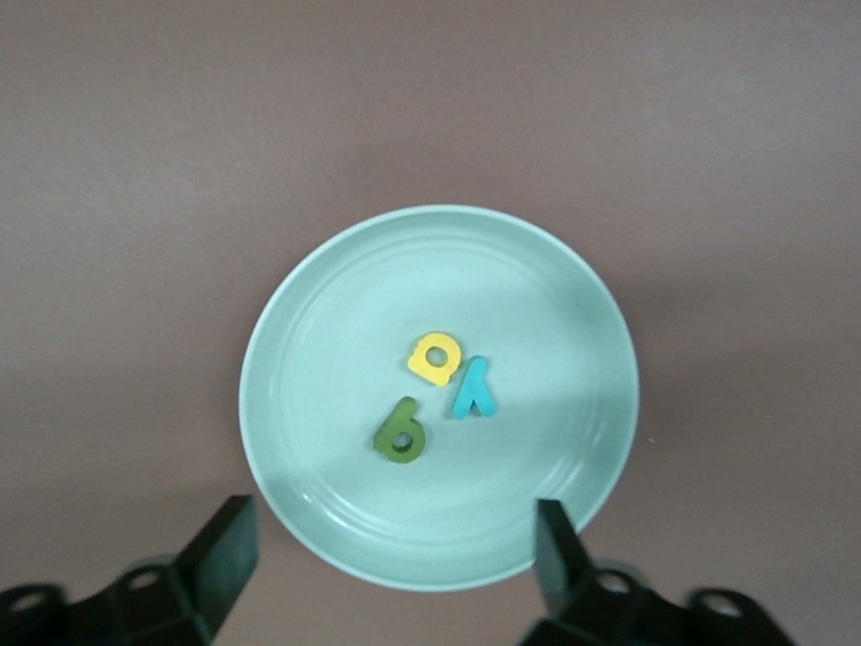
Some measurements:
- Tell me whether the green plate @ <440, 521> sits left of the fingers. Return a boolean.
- false
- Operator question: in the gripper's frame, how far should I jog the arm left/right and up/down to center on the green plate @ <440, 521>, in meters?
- right by 0.016 meters, down by 0.064 meters
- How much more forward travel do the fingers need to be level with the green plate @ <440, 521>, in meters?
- roughly 0.119 meters
